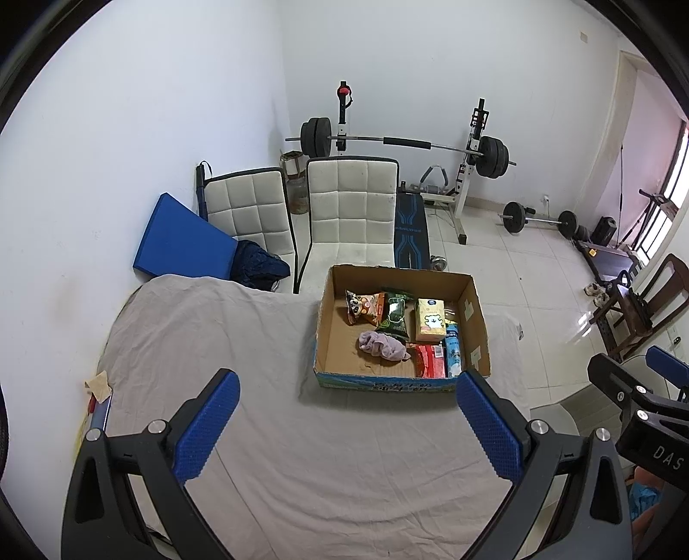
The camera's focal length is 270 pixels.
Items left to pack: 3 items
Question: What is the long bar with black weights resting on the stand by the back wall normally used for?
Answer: It is normally used for lifting weights as strength exercise.

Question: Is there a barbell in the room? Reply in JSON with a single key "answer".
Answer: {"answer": "yes"}

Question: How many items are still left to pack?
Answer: 3 items

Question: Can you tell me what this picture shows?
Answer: An open cardboard box of packaged goods and a crumpled cloth sits on a surface covered in grey fabric, with white chairs and weightlifting equipment behind it and dark gripper arms with blue pads in front.

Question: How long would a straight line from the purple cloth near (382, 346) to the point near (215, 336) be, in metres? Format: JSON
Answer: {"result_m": 0.40}

